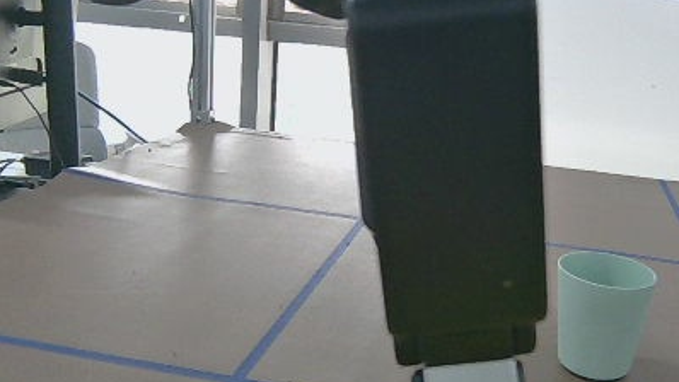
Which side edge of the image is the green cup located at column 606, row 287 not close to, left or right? Left.
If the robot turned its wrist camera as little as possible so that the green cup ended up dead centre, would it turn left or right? Right.
